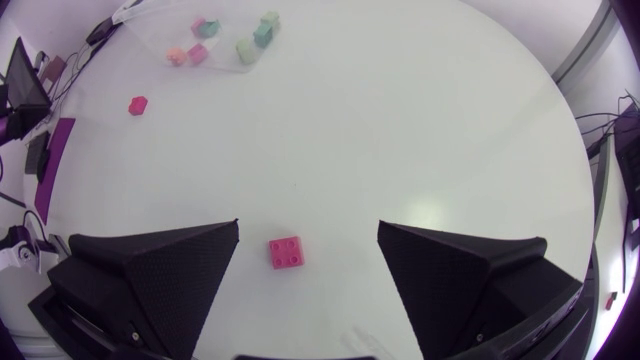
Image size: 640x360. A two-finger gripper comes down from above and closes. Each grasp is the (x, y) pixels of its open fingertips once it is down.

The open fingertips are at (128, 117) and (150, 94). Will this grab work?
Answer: Yes

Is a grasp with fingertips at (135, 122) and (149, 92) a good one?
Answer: Yes

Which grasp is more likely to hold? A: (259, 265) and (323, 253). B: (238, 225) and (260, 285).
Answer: A

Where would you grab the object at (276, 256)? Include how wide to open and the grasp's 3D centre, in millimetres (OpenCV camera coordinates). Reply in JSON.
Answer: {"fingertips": [[265, 256], [313, 248]], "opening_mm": 54, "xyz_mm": [-24, 92, 236]}

